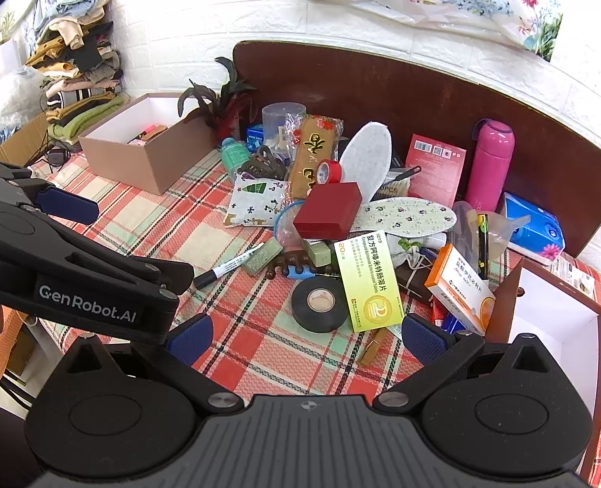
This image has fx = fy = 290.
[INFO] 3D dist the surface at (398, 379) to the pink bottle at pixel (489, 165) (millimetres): 349
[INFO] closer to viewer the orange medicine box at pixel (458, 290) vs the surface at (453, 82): orange medicine box at pixel (458, 290)
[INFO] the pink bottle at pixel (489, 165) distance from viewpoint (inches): 15.0
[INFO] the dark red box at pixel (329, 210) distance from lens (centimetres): 37.5
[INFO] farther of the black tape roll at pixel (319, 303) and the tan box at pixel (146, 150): tan box
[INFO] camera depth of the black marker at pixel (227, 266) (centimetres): 41.2
